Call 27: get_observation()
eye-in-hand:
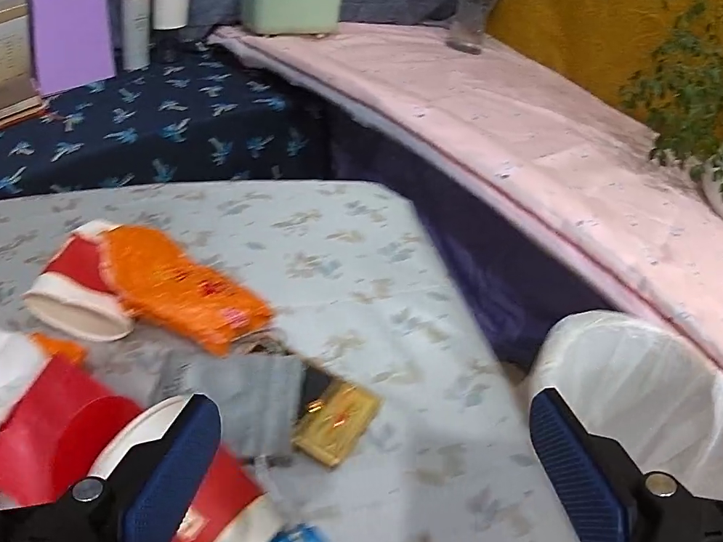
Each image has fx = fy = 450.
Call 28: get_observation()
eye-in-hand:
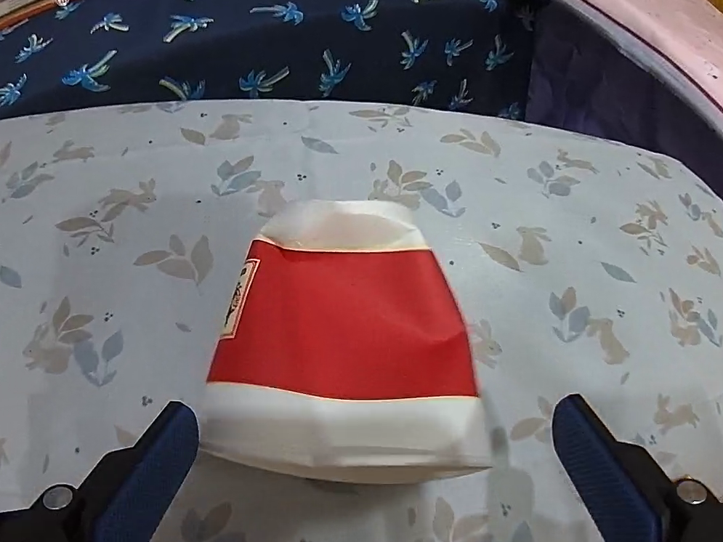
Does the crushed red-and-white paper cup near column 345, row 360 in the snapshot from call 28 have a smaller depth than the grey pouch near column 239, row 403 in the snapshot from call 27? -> yep
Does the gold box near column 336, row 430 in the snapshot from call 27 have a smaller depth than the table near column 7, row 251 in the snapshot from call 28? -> nope
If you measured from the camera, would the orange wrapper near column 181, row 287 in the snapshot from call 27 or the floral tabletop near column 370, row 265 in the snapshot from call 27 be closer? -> orange wrapper
